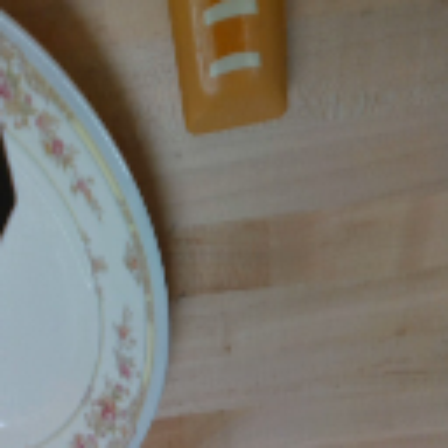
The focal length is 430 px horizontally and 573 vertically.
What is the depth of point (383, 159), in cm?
21.7
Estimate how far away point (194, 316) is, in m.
0.251
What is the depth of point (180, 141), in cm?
21.0
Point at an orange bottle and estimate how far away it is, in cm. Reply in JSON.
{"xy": [232, 54], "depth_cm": 17.5}
